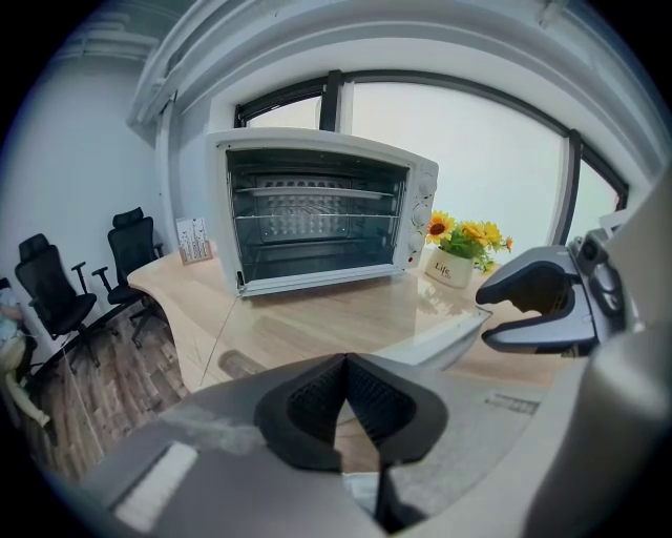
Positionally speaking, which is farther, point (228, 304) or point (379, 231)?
point (379, 231)

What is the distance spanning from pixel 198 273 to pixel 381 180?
1.697 ft

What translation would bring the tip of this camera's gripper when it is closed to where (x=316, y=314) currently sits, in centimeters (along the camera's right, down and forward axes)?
(-4.4, 1.5, 13.6)

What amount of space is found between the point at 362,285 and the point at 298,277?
0.133 meters

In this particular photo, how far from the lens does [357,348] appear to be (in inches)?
7.58

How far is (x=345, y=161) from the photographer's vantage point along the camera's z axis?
25.1 centimetres

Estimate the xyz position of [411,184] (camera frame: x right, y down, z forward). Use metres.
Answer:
(0.142, -0.173, 0.273)

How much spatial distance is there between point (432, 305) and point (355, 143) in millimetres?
315

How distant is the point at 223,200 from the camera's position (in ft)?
0.591

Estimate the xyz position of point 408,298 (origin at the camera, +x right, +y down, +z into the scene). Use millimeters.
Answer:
(138, 53, 294)

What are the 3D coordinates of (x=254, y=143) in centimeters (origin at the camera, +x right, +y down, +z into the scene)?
(-11.4, -17.4, 16.3)

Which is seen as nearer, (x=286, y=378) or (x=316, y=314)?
(x=286, y=378)

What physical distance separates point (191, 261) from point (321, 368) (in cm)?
55.8

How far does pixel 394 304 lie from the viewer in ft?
0.911

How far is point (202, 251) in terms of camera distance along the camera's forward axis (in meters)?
0.408

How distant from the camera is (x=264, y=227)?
0.430 metres

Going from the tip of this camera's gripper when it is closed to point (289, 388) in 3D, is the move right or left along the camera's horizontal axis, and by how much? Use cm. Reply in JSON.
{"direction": "left", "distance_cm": 3.0}

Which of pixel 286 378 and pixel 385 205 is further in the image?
pixel 385 205

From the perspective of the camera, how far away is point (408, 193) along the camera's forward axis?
0.923 ft

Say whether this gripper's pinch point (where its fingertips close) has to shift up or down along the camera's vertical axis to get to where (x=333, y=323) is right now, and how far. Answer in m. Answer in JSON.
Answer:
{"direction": "down", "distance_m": 0.024}

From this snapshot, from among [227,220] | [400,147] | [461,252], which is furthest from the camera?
[400,147]

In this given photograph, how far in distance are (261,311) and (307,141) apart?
27.0 cm

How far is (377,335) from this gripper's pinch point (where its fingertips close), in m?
0.119

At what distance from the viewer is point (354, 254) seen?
39.3 cm

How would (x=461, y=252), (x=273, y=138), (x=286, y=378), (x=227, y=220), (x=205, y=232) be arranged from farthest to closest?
(x=205, y=232), (x=461, y=252), (x=227, y=220), (x=273, y=138), (x=286, y=378)

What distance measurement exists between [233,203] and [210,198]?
0.038 metres

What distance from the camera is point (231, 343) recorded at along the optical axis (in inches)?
7.08
